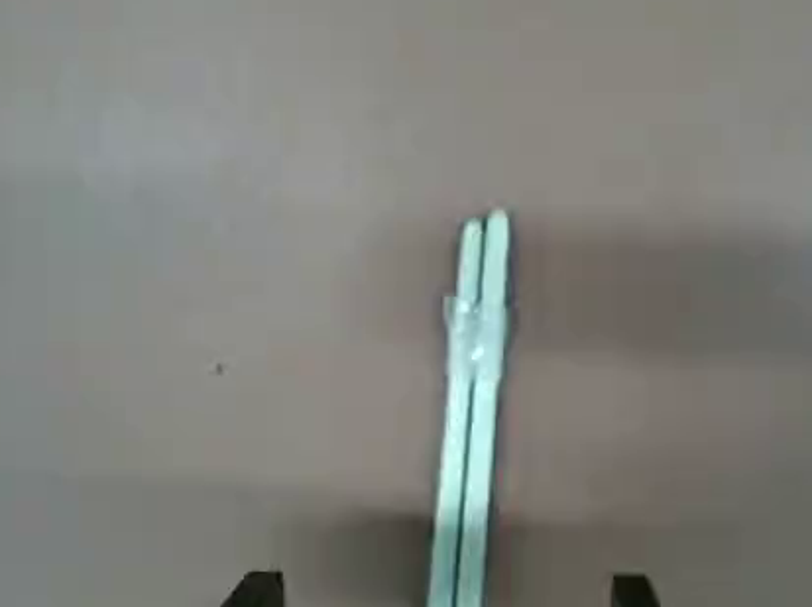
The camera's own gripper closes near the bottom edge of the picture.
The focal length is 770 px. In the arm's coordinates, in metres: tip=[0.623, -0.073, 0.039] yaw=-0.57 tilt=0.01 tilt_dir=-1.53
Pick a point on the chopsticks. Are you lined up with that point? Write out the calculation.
Chopsticks: at (470, 484)
Where the gripper would land: (460, 532)
Gap right in the image: about 0.003 m
Gap up in the image: about 0.012 m
Image right, in the arm's axes = (cos(yaw), sin(yaw)) = (cos(-0.57), sin(-0.57)) = (0.842, -0.540)
Image up, in the arm's axes = (-sin(yaw), cos(yaw)) = (0.540, 0.842)
Move = gap right * image right + gap up * image up = 0.003 * (0.842, -0.540) + 0.012 * (0.540, 0.842) = (0.009, 0.008) m
Goal = tip + move = (0.623, -0.073) + (0.009, 0.008) = (0.632, -0.065) m
Distance to move = sqrt(0.009^2 + 0.008^2) = 0.012 m
Lined up (within 0.02 m)? 0.012 < 0.02, so yes
